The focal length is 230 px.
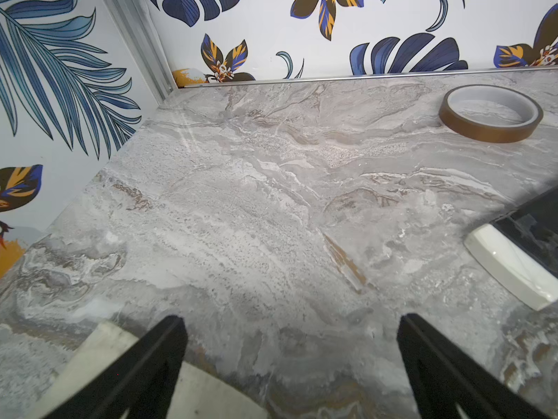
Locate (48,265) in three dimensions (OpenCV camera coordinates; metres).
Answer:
(-0.201, 0.046, 0.220)

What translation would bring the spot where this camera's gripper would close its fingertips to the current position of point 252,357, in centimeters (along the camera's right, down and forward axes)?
(-2.2, 4.1, 5.6)

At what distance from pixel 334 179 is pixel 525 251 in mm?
149

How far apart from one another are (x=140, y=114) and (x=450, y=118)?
0.456m

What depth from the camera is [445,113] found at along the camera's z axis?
0.850 feet

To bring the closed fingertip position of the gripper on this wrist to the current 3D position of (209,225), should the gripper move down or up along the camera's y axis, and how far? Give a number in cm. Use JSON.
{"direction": "up", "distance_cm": 3.3}

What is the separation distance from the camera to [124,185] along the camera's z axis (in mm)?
279

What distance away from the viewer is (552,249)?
0.479ft

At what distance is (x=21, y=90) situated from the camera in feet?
0.889

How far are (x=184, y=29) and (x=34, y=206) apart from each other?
0.341 m

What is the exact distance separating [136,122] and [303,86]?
28.4cm

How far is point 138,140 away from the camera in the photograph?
0.347m

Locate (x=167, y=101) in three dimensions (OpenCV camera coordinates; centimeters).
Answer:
(-19.5, -17.9, 41.7)

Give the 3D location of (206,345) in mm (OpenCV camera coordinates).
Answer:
(-47, 83, 161)

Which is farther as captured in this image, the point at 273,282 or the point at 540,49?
the point at 540,49

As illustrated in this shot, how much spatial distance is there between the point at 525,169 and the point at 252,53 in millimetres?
418

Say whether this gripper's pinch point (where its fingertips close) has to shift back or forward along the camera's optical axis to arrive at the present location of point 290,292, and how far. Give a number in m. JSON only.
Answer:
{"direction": "forward", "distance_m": 0.073}

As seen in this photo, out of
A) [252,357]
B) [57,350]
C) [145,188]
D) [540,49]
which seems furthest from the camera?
[540,49]

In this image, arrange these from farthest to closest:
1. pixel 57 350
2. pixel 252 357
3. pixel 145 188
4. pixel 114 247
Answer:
pixel 145 188 > pixel 114 247 > pixel 57 350 > pixel 252 357

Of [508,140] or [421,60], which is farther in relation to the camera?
[421,60]

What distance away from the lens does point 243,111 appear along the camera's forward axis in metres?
0.353

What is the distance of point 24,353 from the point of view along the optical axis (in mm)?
174

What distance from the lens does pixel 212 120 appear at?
0.347 m

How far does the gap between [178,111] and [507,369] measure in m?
0.451

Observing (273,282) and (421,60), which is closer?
(273,282)

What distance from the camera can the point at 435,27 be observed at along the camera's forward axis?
0.339 m

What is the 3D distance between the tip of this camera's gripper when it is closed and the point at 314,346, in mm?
66
